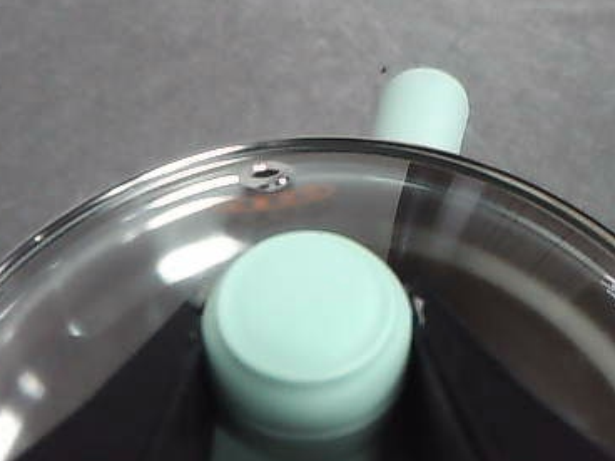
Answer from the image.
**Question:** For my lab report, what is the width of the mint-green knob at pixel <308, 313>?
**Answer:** Close to 2.7 centimetres.

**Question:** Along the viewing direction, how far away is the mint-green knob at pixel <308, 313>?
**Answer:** It's about 10.8 centimetres away.

